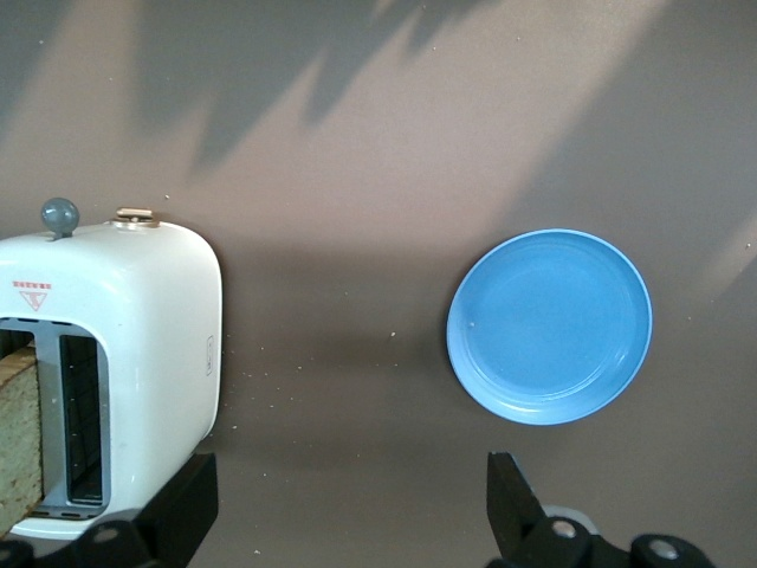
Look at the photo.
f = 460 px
During a left-to-right gripper sweep in the camera's view, is the toaster reached before or after the gripper's present spot? Format: JSON
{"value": "before"}
Someone sees this photo directly on a screen. Which half, left or right, should they look at to find the toaster? Format: JSON
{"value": "left"}
Would a gripper nudging the blue plate @ column 550, row 320 straight to the image's closest side edge push it right or left? Format: JSON
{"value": "right"}
